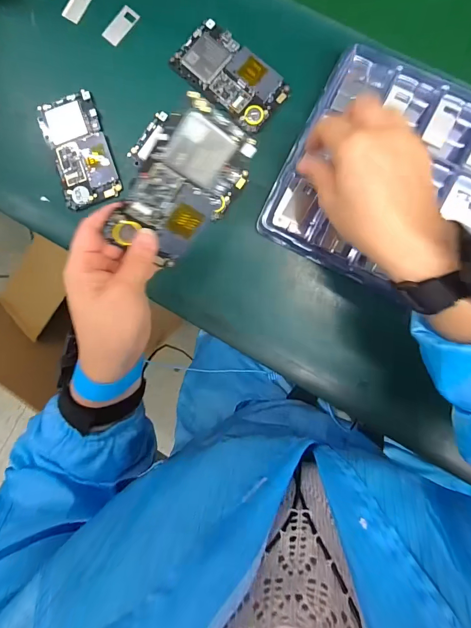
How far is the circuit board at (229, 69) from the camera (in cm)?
36.4
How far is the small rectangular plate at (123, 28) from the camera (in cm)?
38.1
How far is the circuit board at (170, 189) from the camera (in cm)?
25.9
